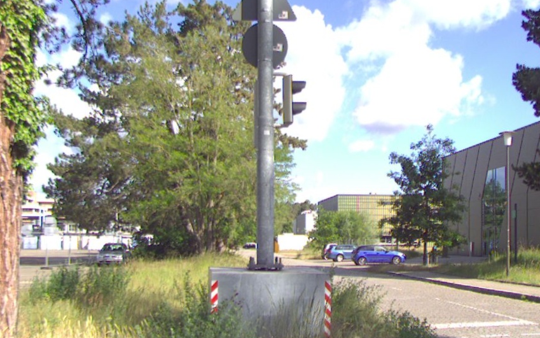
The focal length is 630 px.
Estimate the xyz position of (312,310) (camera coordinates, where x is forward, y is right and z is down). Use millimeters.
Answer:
(7077, 488, 1548)

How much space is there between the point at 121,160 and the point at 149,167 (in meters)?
1.70

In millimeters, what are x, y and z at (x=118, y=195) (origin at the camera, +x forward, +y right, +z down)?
(42775, -10189, 1776)

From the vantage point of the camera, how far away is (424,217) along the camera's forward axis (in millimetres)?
33117

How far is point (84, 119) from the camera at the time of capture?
4572cm

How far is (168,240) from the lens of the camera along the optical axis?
127 feet

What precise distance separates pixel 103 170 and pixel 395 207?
17.6 metres

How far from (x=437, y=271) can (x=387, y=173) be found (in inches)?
326

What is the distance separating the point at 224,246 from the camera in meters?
48.7

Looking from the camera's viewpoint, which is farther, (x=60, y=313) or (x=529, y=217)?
(x=529, y=217)

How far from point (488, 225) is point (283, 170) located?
23077mm

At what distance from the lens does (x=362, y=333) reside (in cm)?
710

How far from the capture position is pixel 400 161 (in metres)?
35.3

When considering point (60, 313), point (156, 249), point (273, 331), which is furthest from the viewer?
point (156, 249)

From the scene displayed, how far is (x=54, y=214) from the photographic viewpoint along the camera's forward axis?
4188cm

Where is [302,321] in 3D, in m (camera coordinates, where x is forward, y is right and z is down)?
(6.64, 0.35, 1.57)

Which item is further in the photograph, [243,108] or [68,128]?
[68,128]

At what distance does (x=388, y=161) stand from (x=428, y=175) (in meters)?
2.55

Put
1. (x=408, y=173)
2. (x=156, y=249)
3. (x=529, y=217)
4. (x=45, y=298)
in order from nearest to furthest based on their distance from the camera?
(x=45, y=298)
(x=408, y=173)
(x=156, y=249)
(x=529, y=217)

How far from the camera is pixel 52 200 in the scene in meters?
47.7

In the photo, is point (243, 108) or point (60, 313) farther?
point (243, 108)

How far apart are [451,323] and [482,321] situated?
2.23ft

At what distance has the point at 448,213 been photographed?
33.4m
